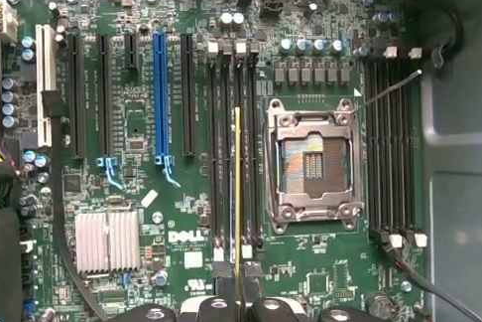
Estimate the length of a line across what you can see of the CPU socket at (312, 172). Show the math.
Real span: about 8.3 cm
Edges: (309, 111), (315, 219)
Span in pixels = sqrt((315 - 309)^2 + (219 - 111)^2) = 108 px
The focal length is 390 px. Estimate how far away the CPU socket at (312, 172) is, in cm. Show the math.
Distance from the camera = focal length * real span / span in pixels = 390 * 8.3 / 108 = 30.0 cm
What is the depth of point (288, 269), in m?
0.302
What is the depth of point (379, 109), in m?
0.306
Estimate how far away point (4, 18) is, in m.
0.262
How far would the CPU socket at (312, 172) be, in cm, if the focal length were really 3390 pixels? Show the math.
Distance from the camera = focal length * real span / span in pixels = 3390 * 8.3 / 108 = 260.5 cm
